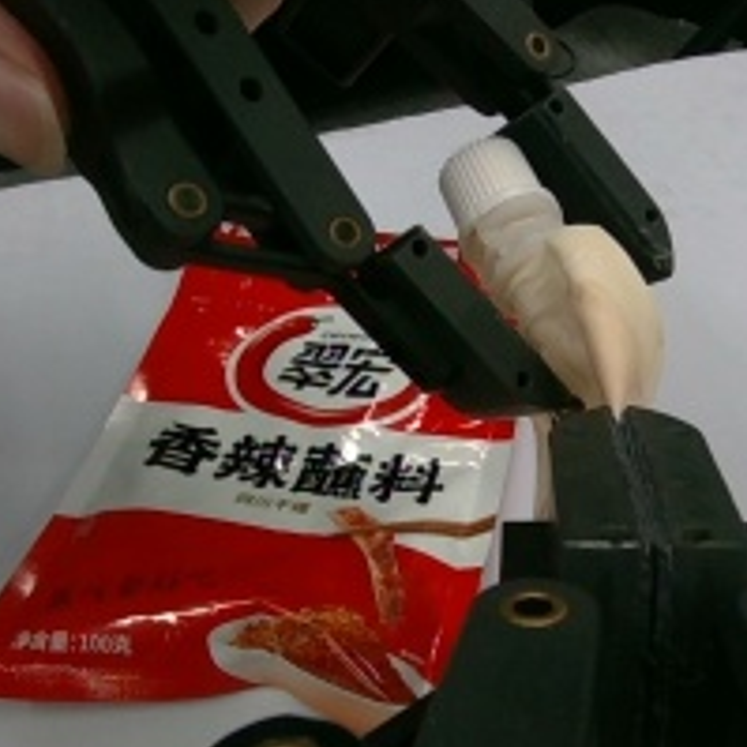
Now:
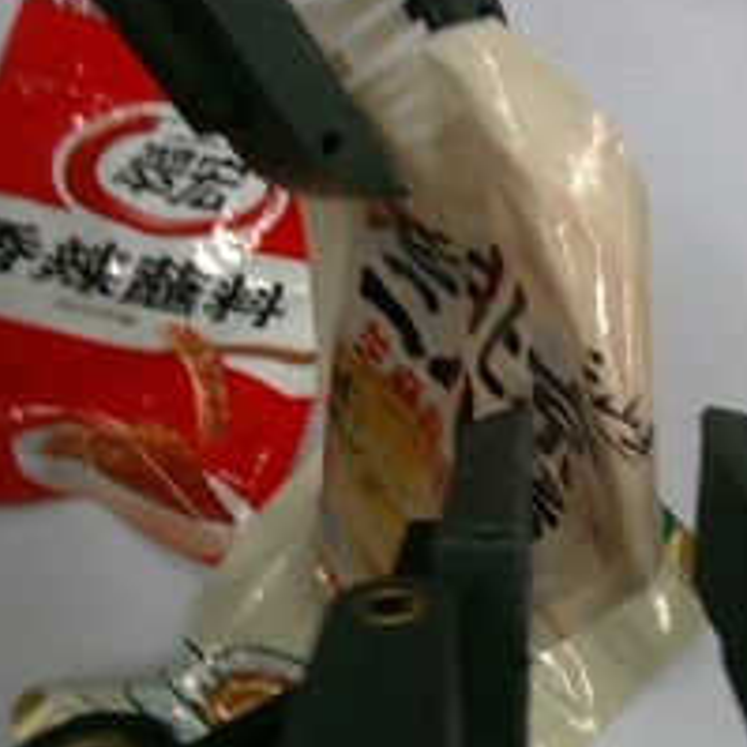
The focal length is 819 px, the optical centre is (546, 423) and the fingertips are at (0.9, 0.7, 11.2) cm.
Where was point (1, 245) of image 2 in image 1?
[187, 449]
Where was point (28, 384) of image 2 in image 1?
[219, 578]
